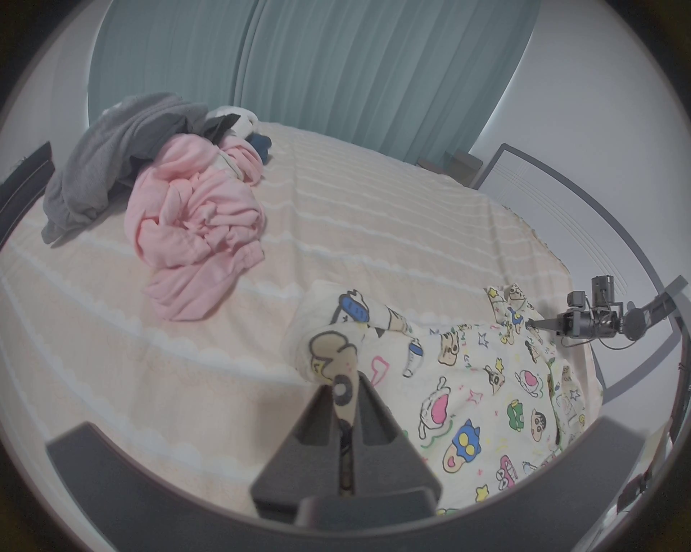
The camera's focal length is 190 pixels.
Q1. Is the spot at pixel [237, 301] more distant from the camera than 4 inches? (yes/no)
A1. Yes.

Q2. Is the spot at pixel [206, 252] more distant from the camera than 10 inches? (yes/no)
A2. No.

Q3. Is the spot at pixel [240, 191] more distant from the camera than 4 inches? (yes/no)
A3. Yes.

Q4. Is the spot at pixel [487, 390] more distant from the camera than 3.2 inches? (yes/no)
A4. Yes.

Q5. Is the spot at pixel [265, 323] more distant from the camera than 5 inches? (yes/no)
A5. Yes.

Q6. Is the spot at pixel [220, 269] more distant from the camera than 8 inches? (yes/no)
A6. No.

